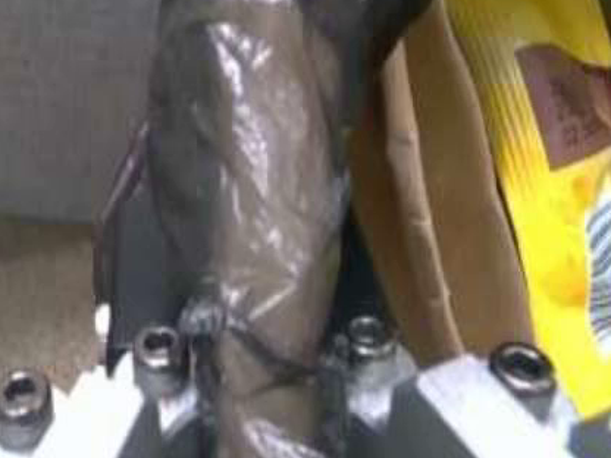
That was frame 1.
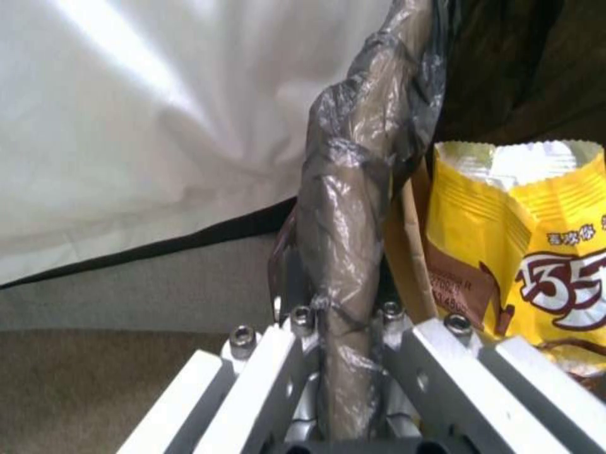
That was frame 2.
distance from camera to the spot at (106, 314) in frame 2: 39 centimeters
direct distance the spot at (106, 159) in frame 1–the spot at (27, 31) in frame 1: 10 centimeters
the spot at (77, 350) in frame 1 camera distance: 50 centimeters
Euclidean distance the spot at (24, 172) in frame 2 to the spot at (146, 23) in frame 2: 8 centimeters
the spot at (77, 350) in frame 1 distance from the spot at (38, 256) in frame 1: 6 centimeters
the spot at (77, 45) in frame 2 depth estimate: 12 centimeters
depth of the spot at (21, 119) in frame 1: 45 centimeters
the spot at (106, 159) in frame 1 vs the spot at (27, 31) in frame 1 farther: the spot at (106, 159) in frame 1
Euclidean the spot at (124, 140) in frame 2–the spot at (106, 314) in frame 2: 31 centimeters
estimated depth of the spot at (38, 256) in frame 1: 51 centimeters
